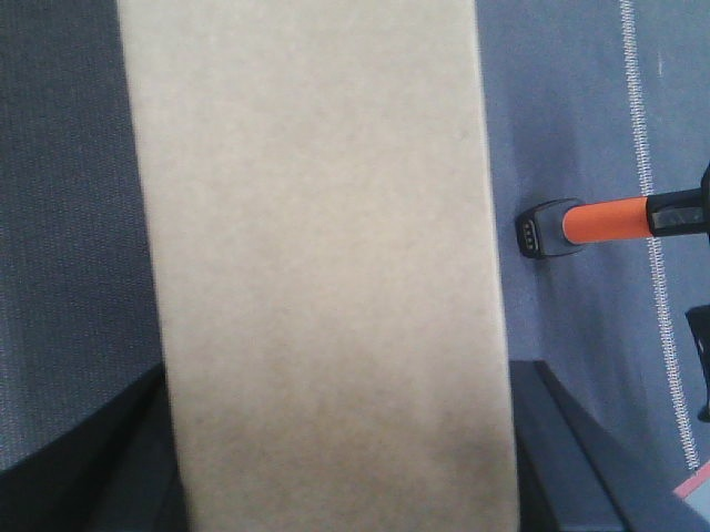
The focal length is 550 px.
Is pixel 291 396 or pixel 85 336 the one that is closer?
pixel 291 396

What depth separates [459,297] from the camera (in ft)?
0.241

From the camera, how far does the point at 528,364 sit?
0.090 metres

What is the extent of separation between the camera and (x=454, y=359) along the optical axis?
0.073 metres

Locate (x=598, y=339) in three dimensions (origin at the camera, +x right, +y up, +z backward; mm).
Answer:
(198, -73, -423)

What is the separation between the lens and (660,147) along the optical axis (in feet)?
1.642

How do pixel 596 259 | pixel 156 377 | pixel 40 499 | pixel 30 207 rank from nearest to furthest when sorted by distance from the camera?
pixel 40 499 → pixel 156 377 → pixel 30 207 → pixel 596 259

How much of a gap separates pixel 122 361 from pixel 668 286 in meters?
0.455

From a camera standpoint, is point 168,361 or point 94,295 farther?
point 94,295

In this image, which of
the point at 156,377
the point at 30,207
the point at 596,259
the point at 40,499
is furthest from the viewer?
the point at 596,259

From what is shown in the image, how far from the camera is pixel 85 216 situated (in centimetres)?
23.1

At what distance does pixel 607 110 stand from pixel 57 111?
0.420m

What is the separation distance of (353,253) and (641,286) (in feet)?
1.517

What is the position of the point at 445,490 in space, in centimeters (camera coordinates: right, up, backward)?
(1.4, -3.2, -7.2)

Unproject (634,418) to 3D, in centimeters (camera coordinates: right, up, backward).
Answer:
(23.4, -13.8, -43.9)

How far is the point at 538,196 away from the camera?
0.400 m

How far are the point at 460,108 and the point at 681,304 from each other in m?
0.506

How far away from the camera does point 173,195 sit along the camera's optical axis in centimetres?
7.4

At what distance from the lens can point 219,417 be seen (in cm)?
7.4

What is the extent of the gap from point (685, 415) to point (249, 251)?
0.527 metres

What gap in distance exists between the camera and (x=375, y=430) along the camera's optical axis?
0.073m

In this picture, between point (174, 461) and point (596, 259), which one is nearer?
point (174, 461)
